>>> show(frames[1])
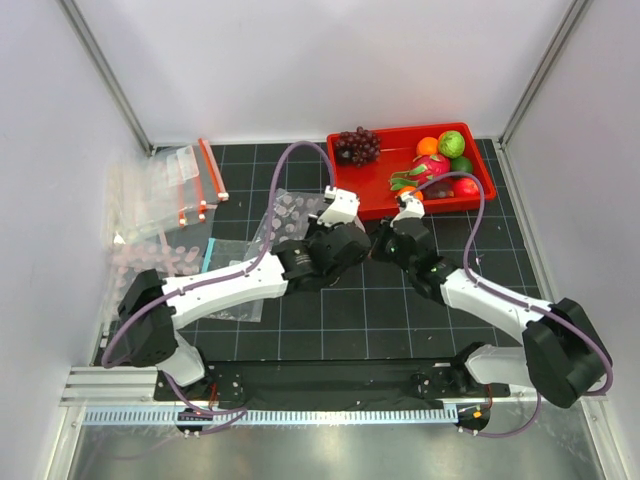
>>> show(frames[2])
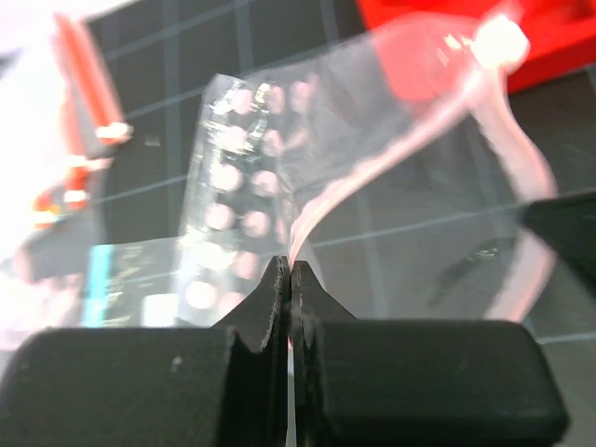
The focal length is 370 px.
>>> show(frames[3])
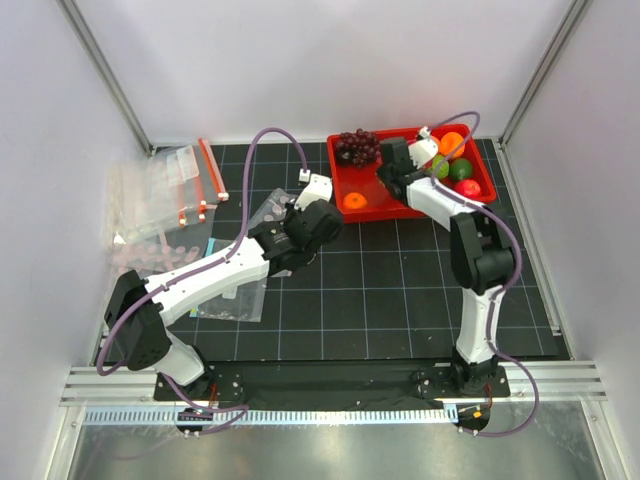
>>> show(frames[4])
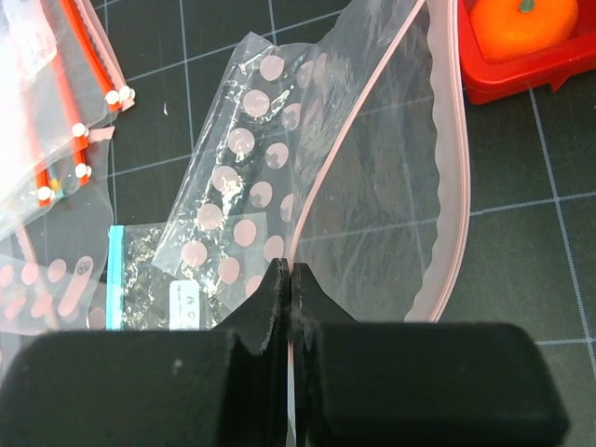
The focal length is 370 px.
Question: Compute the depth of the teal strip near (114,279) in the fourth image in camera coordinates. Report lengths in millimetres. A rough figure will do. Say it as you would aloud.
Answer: three hundred eighty-eight millimetres

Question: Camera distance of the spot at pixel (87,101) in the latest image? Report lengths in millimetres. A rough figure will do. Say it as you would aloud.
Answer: four hundred twenty millimetres

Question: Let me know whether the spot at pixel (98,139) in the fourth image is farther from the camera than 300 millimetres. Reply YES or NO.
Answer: YES

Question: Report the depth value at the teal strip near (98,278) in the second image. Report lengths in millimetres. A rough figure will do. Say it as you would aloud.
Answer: four hundred eighteen millimetres

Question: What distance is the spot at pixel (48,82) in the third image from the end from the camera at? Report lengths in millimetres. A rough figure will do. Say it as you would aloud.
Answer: five hundred twenty-three millimetres

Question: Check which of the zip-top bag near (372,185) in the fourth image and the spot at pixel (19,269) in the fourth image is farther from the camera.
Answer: the spot at pixel (19,269) in the fourth image

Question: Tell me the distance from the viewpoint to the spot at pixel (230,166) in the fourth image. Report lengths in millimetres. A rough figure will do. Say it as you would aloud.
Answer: three hundred seventy millimetres

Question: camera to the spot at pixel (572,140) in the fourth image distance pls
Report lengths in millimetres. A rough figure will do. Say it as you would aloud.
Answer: two hundred eighty-seven millimetres

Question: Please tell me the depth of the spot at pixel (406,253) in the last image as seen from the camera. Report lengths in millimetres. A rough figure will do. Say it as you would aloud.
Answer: three hundred thirteen millimetres

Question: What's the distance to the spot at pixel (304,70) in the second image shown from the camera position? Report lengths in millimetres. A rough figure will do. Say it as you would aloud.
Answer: three hundred ninety-five millimetres

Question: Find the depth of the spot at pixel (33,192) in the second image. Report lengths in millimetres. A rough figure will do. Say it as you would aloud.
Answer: four hundred seventy-nine millimetres

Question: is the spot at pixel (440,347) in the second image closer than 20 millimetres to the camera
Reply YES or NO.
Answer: NO

